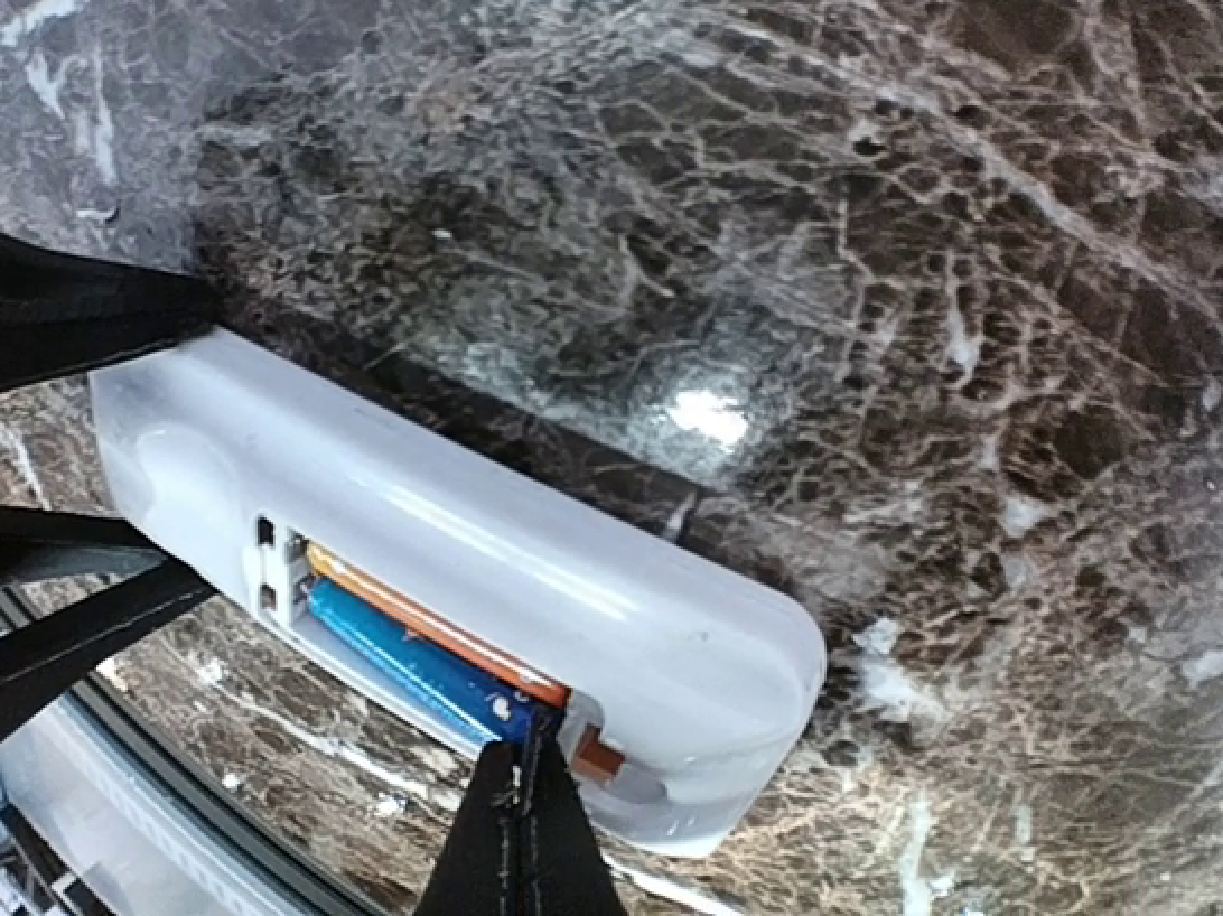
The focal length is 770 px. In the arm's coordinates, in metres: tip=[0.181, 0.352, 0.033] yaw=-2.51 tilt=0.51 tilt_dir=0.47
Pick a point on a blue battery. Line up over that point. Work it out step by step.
Blue battery: pixel (408, 664)
Spot straight below the gripper: (590, 670)
Offset right in the picture ≈ -0.020 m
Offset up in the picture ≈ 0.008 m
Picture right, in the arm's axes = (cos(yaw), sin(yaw)) = (cos(-2.51), sin(-2.51)) = (-0.807, -0.590)
Picture up, in the arm's axes = (-sin(yaw), cos(yaw)) = (0.590, -0.807)
Move = offset right × picture right + offset up × picture up = -0.020 × (-0.807, -0.590) + 0.008 × (0.590, -0.807) = (0.021, 0.005) m
Goal = tip + move = (0.181, 0.352) + (0.021, 0.005) = (0.202, 0.357) m
Length of the move = √(0.021² + 0.005²) = 0.022 m
Lined up already (within 0.02 m)? 0.022 ≥ 0.02, so no
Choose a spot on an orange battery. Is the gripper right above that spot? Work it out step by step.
Orange battery: pixel (437, 625)
Spot straight below the gripper: (590, 670)
Offset right in the picture ≈ -0.015 m
Offset up in the picture ≈ 0.016 m
Picture right, in the arm's axes = (cos(yaw), sin(yaw)) = (cos(-2.51), sin(-2.51)) = (-0.807, -0.590)
Picture up, in the arm's axes = (-sin(yaw), cos(yaw)) = (0.590, -0.807)
Move = offset right × picture right + offset up × picture up = -0.015 × (-0.807, -0.590) + 0.016 × (0.590, -0.807) = (0.022, -0.004) m
Goal = tip + move = (0.181, 0.352) + (0.022, -0.004) = (0.203, 0.348) m
Length of the move = √(0.022² + (-0.004)²) = 0.022 m
Lined up (within 0.02 m)? 0.022 ≥ 0.02, so no
